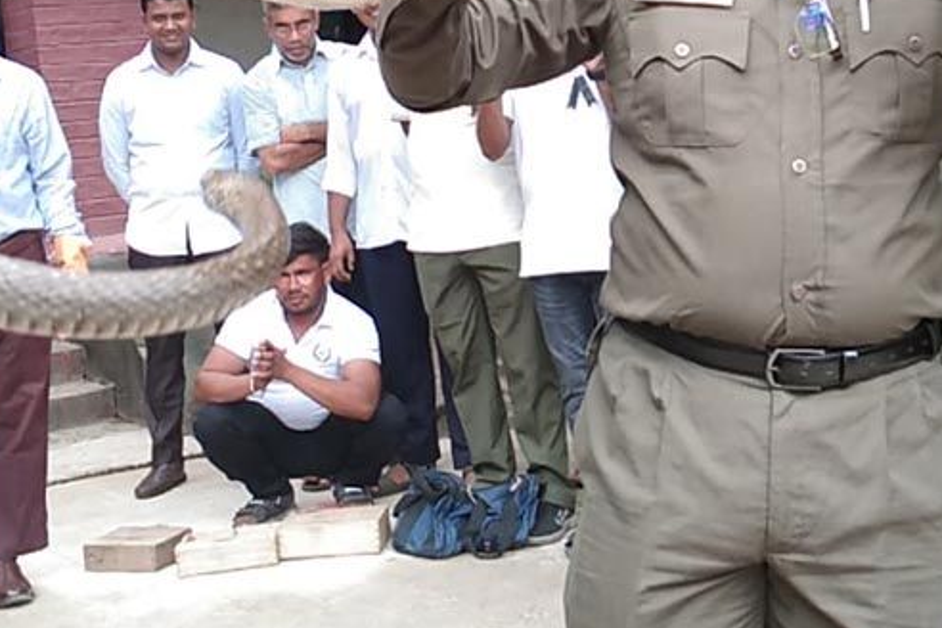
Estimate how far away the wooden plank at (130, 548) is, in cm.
542.6
